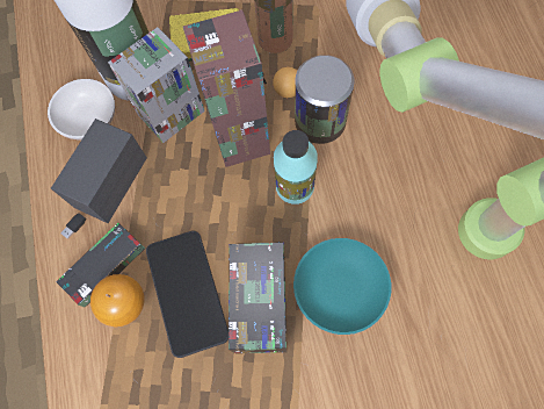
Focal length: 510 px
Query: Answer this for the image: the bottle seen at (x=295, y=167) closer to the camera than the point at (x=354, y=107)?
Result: yes
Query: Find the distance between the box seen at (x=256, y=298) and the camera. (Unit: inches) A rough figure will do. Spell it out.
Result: twenty-three inches
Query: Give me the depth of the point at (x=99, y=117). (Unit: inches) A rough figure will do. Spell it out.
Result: thirty inches
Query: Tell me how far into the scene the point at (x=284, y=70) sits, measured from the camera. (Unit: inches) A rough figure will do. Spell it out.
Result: twenty-eight inches
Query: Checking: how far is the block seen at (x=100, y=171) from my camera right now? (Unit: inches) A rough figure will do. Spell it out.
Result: twenty-five inches
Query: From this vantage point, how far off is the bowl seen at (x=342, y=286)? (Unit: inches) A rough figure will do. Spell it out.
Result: twenty-six inches
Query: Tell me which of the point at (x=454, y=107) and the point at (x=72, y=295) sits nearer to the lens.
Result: the point at (x=454, y=107)
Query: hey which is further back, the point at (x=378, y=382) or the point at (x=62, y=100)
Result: the point at (x=62, y=100)
